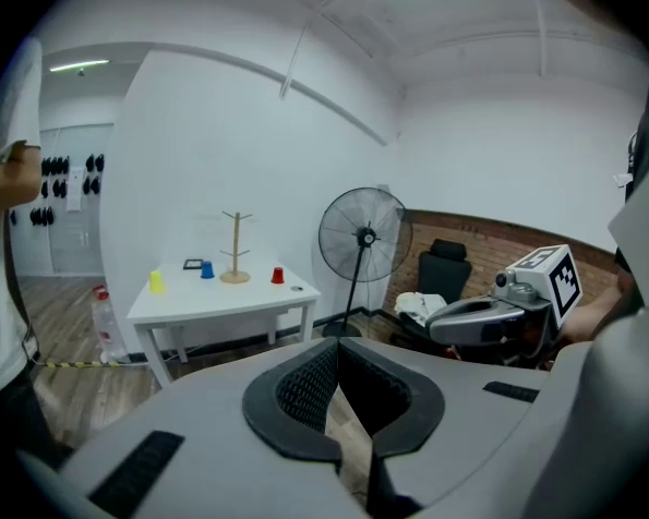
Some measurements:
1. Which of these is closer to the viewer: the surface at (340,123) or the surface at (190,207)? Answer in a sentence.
Between the surface at (340,123) and the surface at (190,207), the one closer to the camera is the surface at (190,207).
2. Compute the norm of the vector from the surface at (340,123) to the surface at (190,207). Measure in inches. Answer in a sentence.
A string stretched from the surface at (340,123) to the surface at (190,207) would measure 55.2 inches.
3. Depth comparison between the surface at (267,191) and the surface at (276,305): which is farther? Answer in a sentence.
Of the surface at (267,191) and the surface at (276,305), the more remote from the camera is the surface at (267,191).
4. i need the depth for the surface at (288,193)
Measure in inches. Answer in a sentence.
From the viewpoint of this photo, the surface at (288,193) is 46.9 inches away.
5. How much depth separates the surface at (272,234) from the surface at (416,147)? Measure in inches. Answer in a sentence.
The difference in camera distance, the surface at (416,147) minus the surface at (272,234), is 11.3 inches.
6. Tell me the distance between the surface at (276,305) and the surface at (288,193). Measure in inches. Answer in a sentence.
The surface at (276,305) and the surface at (288,193) are 33.9 inches apart.
